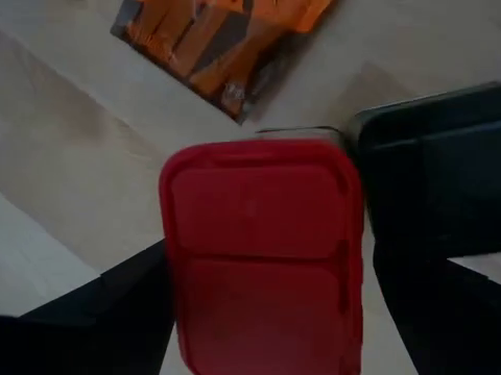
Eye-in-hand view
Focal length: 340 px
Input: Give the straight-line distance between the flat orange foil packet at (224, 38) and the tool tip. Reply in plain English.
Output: The flat orange foil packet at (224, 38) is 8.1 cm away.
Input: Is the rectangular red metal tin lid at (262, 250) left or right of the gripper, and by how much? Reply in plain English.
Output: Close to 0.7 cm left.
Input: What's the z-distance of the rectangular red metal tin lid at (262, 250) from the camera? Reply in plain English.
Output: I'd estimate 8.0 cm.
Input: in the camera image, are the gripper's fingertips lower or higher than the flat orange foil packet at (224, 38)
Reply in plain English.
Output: In the camera image, the gripper's fingertips appear lower than the flat orange foil packet at (224, 38).
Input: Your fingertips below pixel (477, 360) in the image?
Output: No.
